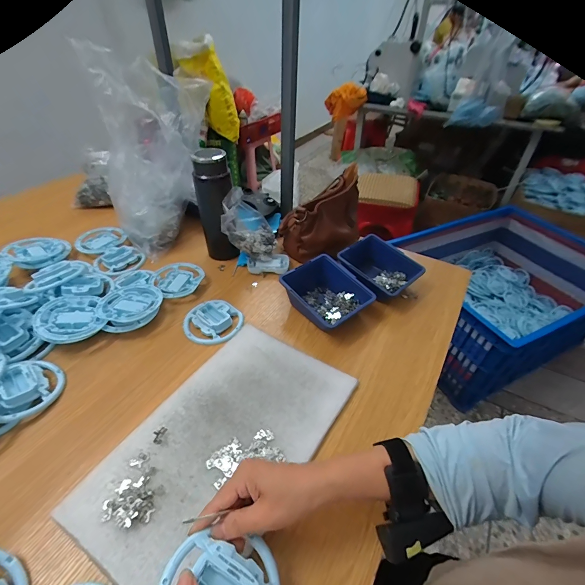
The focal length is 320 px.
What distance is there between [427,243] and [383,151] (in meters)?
0.747

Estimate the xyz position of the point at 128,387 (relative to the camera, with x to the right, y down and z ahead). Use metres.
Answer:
(-0.248, 0.144, 0.480)

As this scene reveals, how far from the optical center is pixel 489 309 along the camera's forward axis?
1.344 m

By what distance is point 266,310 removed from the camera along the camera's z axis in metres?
0.593

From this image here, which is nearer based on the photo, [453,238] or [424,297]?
[424,297]

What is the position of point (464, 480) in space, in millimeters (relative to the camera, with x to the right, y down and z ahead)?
(160, 175, 295)

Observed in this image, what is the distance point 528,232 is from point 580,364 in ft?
1.928

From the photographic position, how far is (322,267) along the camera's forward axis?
24.56 inches

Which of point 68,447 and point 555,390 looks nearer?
point 68,447

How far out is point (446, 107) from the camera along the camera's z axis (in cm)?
142.2

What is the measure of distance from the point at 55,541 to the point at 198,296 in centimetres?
38.4

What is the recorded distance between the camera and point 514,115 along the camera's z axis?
4.456ft

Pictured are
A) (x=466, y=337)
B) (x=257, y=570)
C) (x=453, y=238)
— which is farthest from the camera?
(x=453, y=238)

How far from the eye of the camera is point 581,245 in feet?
4.028

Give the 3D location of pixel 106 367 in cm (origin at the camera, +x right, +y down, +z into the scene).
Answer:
(-29.3, 11.8, 49.9)

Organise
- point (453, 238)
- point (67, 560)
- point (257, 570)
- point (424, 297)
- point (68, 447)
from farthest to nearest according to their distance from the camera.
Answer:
1. point (453, 238)
2. point (424, 297)
3. point (68, 447)
4. point (67, 560)
5. point (257, 570)

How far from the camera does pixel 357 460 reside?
314mm

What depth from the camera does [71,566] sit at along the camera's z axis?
32.0cm

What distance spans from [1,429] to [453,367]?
1224 millimetres

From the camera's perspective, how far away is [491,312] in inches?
52.30

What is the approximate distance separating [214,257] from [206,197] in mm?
141

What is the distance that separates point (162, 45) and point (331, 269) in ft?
2.056

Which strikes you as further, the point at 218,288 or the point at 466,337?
the point at 466,337
